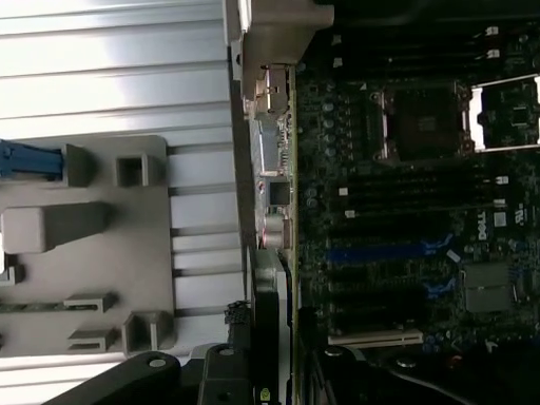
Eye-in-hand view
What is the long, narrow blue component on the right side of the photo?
An expansion slot

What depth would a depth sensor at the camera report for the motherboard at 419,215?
396mm

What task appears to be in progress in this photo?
Computer hardware assembly or disassembly

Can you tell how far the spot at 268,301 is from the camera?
136mm

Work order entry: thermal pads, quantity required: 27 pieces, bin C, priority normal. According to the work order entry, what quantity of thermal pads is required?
27 pieces

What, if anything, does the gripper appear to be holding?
The gripper appears to be holding a thin circuit card seen edge-on.

